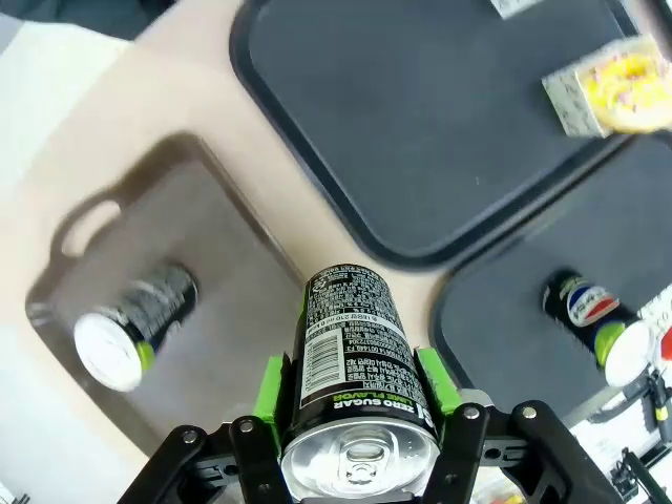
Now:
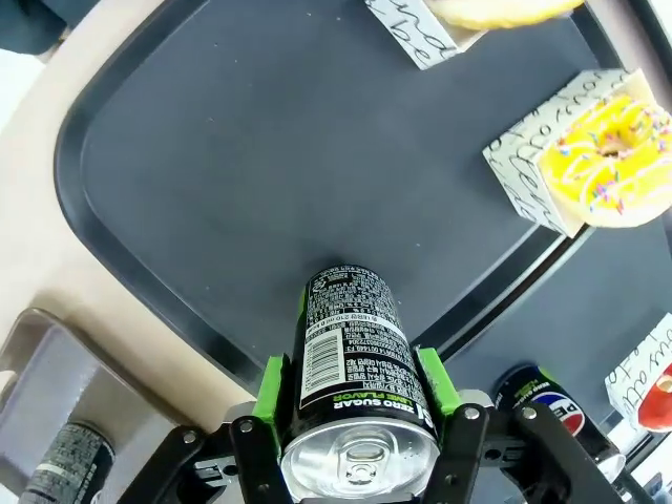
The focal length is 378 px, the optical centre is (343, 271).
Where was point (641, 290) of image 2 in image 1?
[661, 234]
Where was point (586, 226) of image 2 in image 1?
[616, 159]
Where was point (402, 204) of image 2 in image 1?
[483, 104]
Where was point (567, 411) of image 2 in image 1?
[602, 292]
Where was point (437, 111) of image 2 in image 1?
[511, 47]
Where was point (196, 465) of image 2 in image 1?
on the gripper
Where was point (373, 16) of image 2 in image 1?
out of view
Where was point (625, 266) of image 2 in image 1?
[648, 205]
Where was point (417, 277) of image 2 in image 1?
[489, 162]
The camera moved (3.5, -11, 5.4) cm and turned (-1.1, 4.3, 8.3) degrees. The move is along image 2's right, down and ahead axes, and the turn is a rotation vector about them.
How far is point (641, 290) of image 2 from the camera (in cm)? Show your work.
In image 1: (661, 234)
Lens distortion: too large to triangulate
Depth by eye ~ 27.1 cm
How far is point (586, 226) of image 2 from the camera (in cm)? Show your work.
In image 1: (616, 159)
Lens distortion: too large to triangulate
Depth by eye ~ 23.8 cm
